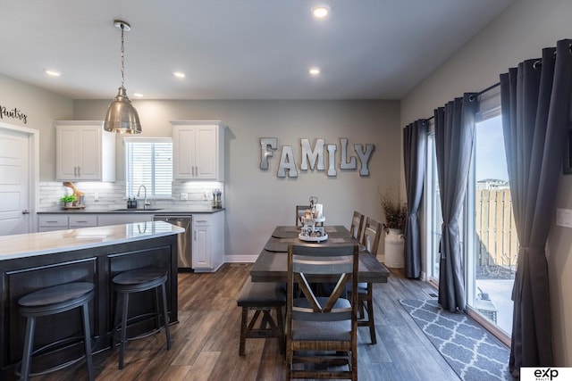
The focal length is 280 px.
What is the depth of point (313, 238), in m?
2.76
